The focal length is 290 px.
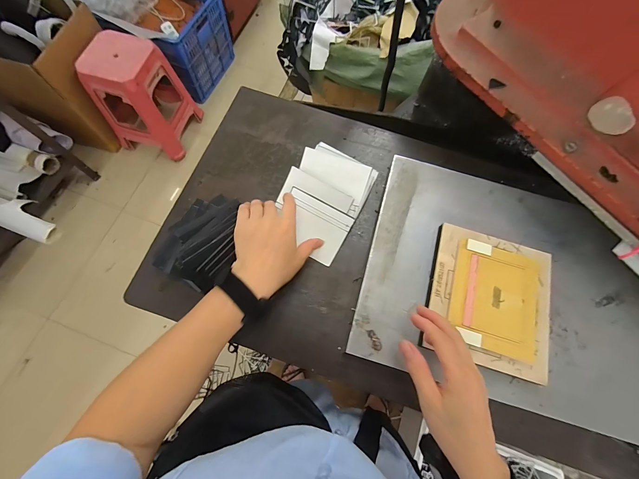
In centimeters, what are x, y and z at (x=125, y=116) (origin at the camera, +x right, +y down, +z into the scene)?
(-107.2, -67.9, 158.8)

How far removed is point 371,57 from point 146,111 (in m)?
1.12

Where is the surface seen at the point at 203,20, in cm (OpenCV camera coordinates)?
(-62.2, -117.4, 153.7)

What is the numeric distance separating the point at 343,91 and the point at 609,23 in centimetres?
86.6

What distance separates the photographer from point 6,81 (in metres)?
1.12

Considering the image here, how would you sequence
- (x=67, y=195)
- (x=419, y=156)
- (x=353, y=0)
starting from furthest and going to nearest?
(x=67, y=195) → (x=353, y=0) → (x=419, y=156)

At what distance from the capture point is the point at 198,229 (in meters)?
0.40

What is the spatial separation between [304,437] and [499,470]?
0.596 feet

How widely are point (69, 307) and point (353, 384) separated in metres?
1.50

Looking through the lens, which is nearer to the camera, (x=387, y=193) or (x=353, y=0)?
(x=387, y=193)

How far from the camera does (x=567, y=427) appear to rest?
38.6cm

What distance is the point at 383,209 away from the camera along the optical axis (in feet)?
1.46

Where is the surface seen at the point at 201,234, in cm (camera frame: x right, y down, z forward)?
(-16.4, -0.7, 39.9)

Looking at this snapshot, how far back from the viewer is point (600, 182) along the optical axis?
1.209ft

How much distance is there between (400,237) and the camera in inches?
17.00

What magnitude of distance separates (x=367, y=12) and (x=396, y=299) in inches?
39.01

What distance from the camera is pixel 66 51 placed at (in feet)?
4.01

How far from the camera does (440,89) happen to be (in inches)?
23.09

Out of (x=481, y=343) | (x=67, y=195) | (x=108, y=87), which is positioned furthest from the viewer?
(x=67, y=195)

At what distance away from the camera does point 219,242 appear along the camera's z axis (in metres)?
0.39

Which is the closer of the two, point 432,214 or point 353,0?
point 432,214

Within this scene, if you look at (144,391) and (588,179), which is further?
(588,179)

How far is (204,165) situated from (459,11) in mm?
480
